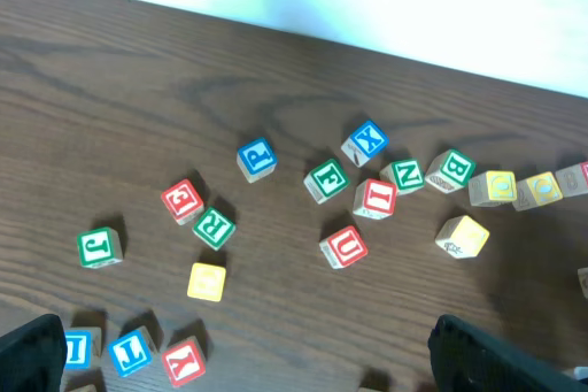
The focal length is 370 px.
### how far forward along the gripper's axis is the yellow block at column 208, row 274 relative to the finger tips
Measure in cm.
20.4 cm.

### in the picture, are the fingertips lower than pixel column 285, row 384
No.

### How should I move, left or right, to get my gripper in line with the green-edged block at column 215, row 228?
Left.

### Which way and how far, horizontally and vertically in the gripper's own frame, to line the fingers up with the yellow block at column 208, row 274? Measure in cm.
Left: 3.3 cm, down: 13.1 cm.

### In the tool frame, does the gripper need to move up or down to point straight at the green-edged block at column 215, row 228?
Down.

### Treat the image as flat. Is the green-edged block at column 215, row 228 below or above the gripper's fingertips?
Above.

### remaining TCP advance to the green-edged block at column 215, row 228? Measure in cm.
22.9 cm.

